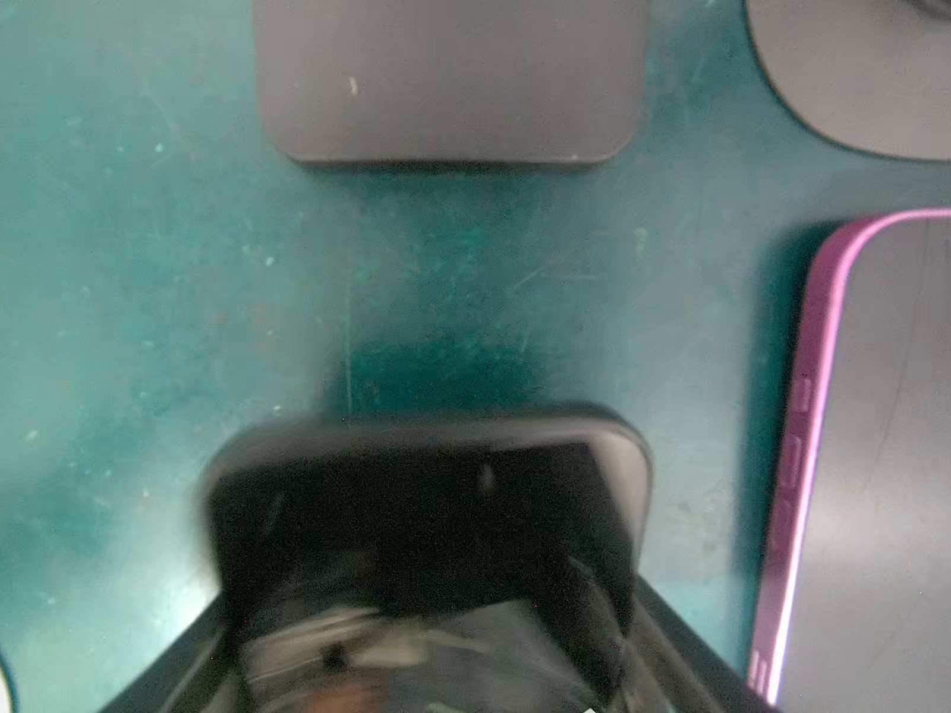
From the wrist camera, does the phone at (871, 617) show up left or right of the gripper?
In this image, the phone at (871, 617) sits on the gripper's right.
